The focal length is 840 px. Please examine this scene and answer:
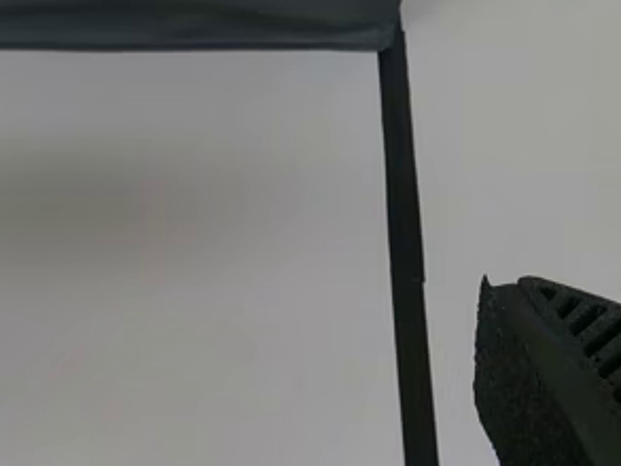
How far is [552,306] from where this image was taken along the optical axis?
0.107 metres

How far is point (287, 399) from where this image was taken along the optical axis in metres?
0.439

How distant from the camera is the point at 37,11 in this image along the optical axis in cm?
49.9

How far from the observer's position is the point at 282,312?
18.14 inches

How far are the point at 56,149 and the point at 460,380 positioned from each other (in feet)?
0.884

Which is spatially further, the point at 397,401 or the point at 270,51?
the point at 270,51

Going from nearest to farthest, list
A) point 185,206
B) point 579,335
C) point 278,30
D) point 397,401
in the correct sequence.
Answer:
point 579,335 < point 397,401 < point 185,206 < point 278,30

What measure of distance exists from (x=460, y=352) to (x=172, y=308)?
0.524 feet

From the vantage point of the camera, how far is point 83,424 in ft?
1.384

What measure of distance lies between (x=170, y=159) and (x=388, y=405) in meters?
0.192

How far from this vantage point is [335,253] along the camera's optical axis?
0.480m

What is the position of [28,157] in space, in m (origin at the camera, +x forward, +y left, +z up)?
(0.487, 0.168, 0.045)

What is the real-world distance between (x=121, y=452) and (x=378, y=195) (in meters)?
0.208

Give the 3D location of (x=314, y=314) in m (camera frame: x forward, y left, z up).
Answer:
(0.462, -0.002, -0.045)

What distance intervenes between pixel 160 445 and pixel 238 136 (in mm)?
192

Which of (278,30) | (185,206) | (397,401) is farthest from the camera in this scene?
(278,30)

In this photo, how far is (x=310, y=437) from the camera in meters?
0.432

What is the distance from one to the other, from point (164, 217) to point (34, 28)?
5.80 inches

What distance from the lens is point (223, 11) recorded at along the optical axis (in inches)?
19.92

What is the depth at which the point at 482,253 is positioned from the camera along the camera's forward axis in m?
0.490

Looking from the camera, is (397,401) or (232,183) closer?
(397,401)

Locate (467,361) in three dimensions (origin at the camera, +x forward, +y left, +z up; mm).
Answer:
(459, -85, -70)
